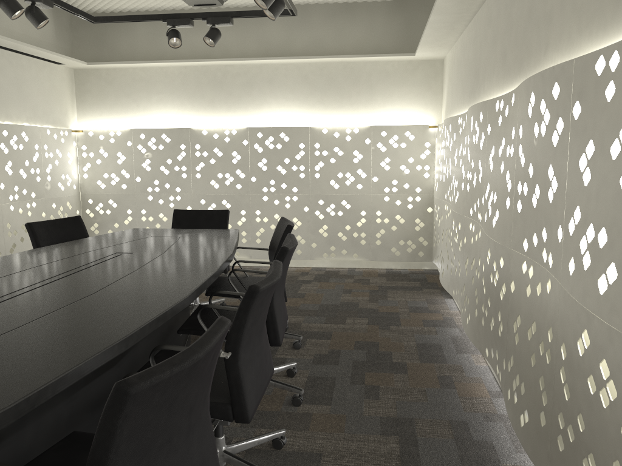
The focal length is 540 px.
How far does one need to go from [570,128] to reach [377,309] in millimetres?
2613

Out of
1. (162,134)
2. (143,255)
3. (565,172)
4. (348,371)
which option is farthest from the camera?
(162,134)

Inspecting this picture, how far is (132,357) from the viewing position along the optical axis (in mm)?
2128

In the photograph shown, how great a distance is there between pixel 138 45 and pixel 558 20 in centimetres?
452

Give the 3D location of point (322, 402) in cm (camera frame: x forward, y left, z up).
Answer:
(251, -6, -79)

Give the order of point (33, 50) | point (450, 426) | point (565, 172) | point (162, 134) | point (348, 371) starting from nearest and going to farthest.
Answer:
point (565, 172)
point (450, 426)
point (348, 371)
point (33, 50)
point (162, 134)

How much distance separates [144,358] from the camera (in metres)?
2.25

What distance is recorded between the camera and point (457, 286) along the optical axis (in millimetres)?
3728

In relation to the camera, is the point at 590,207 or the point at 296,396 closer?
the point at 590,207

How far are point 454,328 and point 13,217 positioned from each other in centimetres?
368

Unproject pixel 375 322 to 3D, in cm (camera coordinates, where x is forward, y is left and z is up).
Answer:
(369, -44, -61)

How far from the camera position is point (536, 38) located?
213 centimetres

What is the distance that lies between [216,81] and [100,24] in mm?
1314

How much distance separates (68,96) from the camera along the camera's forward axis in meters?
5.43

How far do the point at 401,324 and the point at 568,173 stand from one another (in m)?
2.23

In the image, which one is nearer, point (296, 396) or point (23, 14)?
point (296, 396)

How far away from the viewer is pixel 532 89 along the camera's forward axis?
186cm

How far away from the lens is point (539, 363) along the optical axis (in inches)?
71.4

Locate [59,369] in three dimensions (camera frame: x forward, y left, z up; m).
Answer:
(1.25, 0.58, -0.32)

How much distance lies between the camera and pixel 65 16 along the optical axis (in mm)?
5360

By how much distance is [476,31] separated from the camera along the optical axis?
3.41 meters

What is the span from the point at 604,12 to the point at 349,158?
3.71 m

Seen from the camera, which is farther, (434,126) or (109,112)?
(109,112)
